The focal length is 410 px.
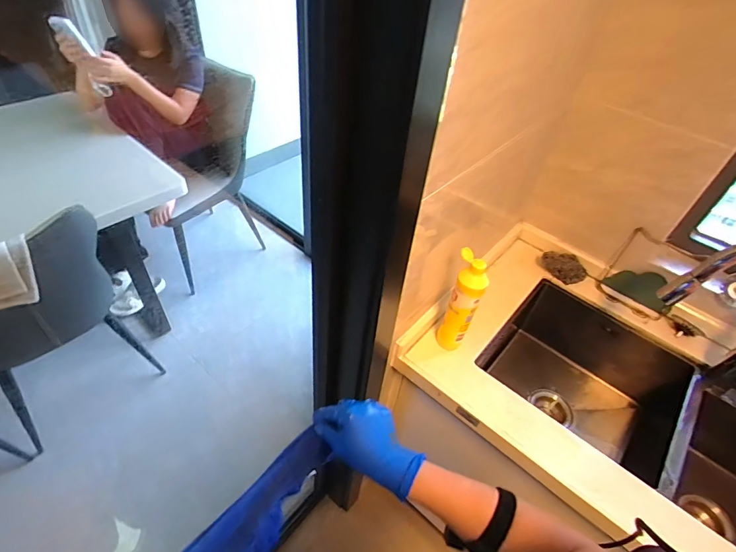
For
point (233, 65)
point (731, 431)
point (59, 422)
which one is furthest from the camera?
point (233, 65)

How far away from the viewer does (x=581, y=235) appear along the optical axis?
1087 millimetres

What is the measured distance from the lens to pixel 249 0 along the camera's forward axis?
5.923 feet

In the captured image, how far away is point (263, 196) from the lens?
7.035ft

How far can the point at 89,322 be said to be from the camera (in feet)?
4.231

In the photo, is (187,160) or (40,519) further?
(187,160)

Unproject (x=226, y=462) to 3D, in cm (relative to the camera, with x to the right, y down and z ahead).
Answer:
(-51.1, 67.6, 147.0)

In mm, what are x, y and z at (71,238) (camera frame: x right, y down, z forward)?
(-731, -92, 1001)

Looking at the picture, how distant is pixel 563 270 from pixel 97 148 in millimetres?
1963

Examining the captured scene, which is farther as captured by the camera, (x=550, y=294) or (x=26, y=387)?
(x=26, y=387)

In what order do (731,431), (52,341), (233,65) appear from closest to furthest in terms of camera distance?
(731,431)
(52,341)
(233,65)

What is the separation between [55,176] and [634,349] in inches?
89.49

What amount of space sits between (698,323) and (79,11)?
2715 mm

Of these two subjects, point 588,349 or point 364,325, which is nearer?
point 364,325

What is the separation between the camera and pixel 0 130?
5.278 feet

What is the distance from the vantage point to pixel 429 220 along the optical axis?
4.154ft

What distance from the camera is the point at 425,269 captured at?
0.836 metres

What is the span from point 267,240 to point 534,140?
150.9cm

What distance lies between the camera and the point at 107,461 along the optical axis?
1.398m

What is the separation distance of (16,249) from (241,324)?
37.50 inches

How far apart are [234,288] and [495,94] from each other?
1.465 m

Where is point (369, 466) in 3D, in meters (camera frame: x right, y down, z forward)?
(0.002, 0.238, 0.507)

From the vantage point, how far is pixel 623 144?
0.886 m
